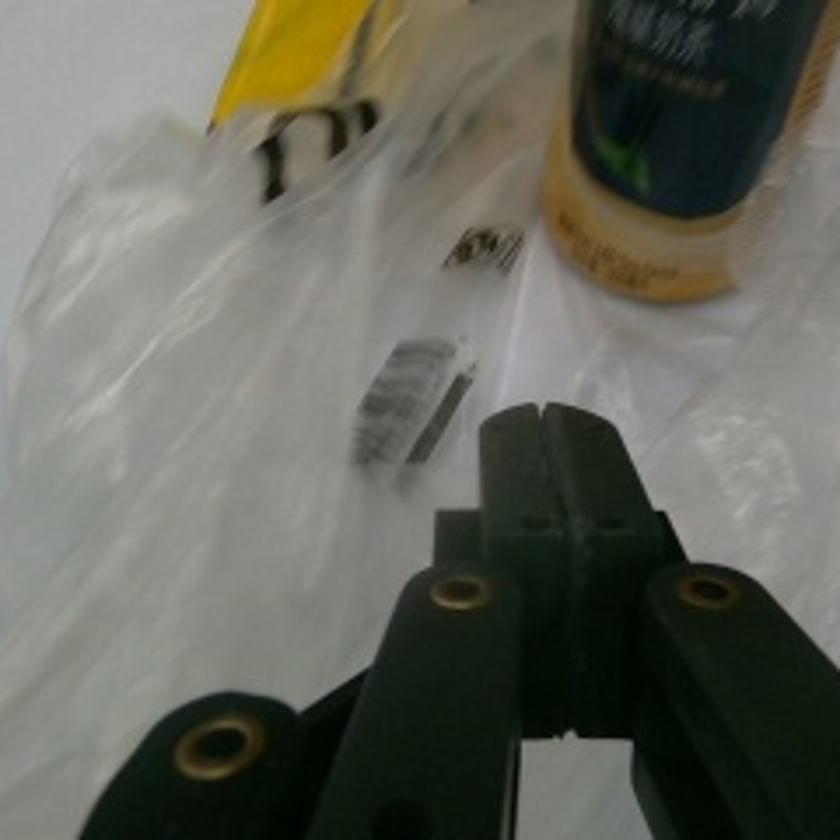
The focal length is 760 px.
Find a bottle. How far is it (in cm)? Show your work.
Position in the image: (680, 141)
Endpoints: (559, 108), (771, 155)
Span in pixels = sqrt((771 - 559)**2 + (155 - 108)**2) = 217 px
True span ~ 4.5 cm
Depth = focal length * true span / span in pixels = 760 * 4.5 / 217 = 15.8 cm
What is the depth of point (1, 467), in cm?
17.8
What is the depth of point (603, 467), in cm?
9.4
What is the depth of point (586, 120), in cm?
15.7
